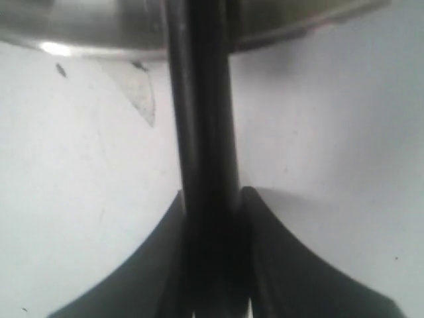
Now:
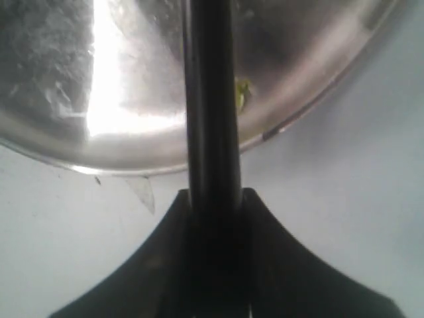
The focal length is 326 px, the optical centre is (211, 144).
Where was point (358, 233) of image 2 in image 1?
out of view
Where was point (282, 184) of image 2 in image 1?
[359, 73]
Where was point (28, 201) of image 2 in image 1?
out of view
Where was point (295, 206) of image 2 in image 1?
[370, 108]
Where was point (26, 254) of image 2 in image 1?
out of view
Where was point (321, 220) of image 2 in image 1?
[404, 130]
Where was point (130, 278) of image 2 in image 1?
on the gripper
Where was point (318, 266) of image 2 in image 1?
on the gripper
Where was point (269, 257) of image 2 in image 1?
on the gripper
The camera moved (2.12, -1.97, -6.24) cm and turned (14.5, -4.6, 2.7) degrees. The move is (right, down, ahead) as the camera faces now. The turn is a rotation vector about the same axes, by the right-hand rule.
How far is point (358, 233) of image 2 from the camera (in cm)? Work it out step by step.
Same point in image 1: out of view, so can't triangulate
Depth by eye ≈ 17.1 cm
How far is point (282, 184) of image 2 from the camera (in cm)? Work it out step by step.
Same point in image 1: (359, 73)
Lens distortion: small
With the camera's turn undone = (359, 73) rotated by (-14.5, 4.6, -2.7) degrees = (386, 148)
Disparity in x = 386 - 282 = 104 px
Pixels from centre = 386 - 211 = 175 px
Depth = (focal length × move right - pixels from centre × move ahead) / disparity = (326 × 2.12 - 175 × (-6.24)) / 104 = (691.12 - (-1092)) / 104 = 1783.12 / 104 = 17.1 cm
